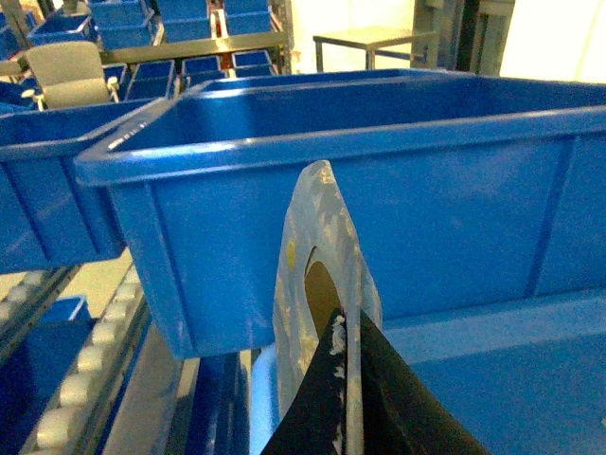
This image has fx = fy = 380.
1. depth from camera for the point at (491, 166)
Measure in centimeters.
27.0cm
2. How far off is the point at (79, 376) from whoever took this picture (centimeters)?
34.3cm
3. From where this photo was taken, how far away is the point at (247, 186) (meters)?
0.246m
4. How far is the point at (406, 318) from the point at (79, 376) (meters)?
0.298m
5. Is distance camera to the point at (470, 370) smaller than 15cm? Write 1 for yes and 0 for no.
0
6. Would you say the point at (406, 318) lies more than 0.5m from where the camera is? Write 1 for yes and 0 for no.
0
